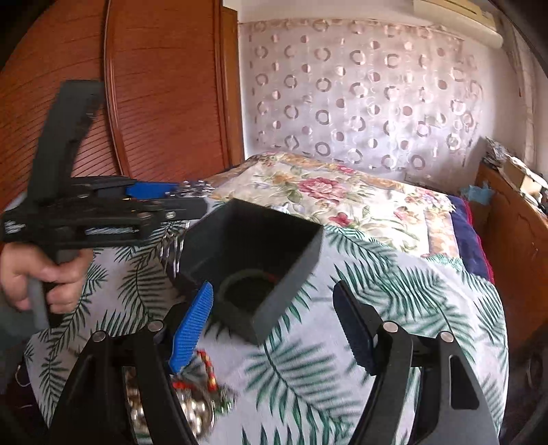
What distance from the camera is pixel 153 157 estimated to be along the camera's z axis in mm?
849

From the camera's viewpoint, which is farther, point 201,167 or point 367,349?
point 201,167

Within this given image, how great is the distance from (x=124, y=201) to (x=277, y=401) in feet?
0.610

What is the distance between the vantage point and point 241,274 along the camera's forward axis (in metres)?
0.235

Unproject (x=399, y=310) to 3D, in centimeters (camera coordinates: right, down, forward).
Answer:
(13.6, 8.5, 18.5)

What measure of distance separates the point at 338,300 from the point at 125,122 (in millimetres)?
989

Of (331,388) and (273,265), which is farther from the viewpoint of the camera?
(273,265)

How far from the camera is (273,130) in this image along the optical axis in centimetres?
203.8

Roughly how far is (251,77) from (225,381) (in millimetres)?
2385

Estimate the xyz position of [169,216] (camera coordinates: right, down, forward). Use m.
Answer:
(-0.074, -0.011, 0.137)

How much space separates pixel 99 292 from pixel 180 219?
0.205m

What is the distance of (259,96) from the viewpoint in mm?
1870

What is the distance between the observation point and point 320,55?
53.98 inches

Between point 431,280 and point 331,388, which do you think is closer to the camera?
point 331,388

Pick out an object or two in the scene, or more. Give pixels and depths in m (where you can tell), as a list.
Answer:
- leaf-print cloth (308,377): 0.144 m
- dark bangle (247,284)
- open black box (295,270): 0.178 m

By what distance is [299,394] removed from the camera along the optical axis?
131 mm

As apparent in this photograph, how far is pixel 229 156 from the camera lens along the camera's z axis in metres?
1.363

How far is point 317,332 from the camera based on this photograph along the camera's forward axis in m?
0.179
